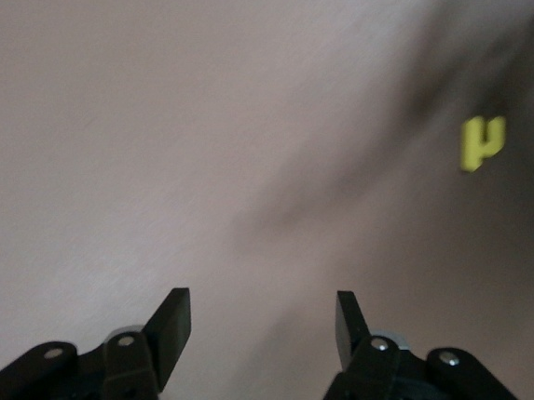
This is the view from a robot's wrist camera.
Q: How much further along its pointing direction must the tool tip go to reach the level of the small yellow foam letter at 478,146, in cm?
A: roughly 8.0 centimeters
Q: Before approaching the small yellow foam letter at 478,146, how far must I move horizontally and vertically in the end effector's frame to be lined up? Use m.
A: right: 0.138 meters / up: 0.078 meters
